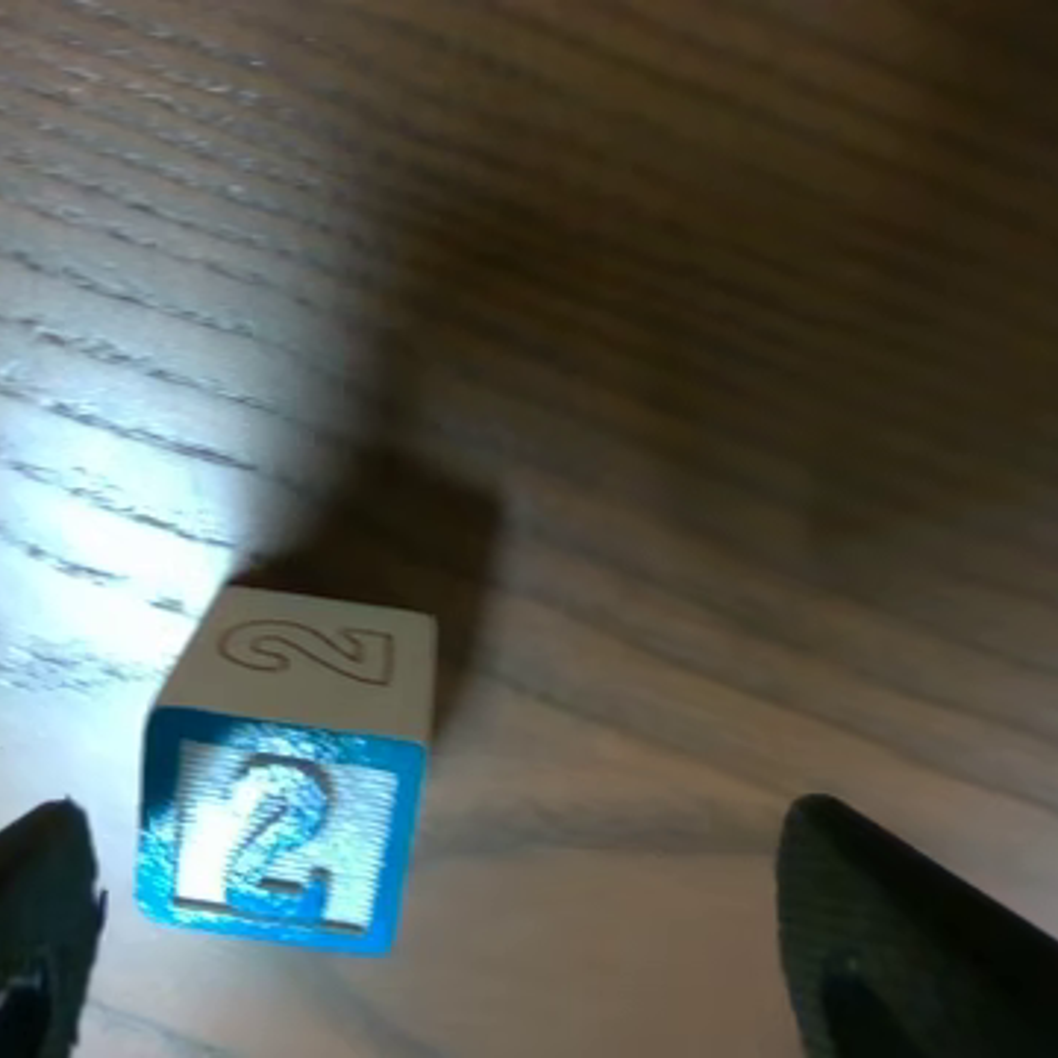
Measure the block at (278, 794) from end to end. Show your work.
Actual size ≈ 4.0 cm
Endpoints: (257, 936), (309, 599)
Size in pixels = √((309 − 257)² + (936 − 599)²) = 341 px
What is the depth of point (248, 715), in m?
0.099
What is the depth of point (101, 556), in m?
0.127
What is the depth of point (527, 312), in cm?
11.4
